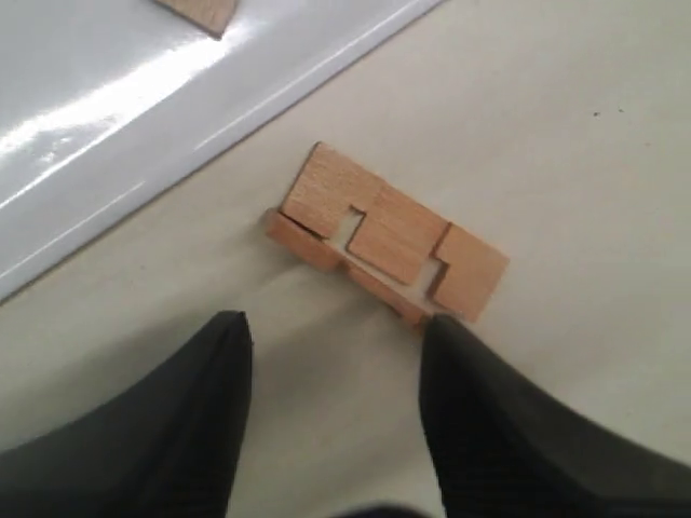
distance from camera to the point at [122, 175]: 15 centimeters
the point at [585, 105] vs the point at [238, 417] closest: the point at [238, 417]
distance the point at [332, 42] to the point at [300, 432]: 12 centimeters
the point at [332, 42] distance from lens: 16 centimeters
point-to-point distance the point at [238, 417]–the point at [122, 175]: 8 centimeters
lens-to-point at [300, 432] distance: 17 centimeters
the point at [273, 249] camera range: 16 centimeters
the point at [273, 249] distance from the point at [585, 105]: 12 centimeters
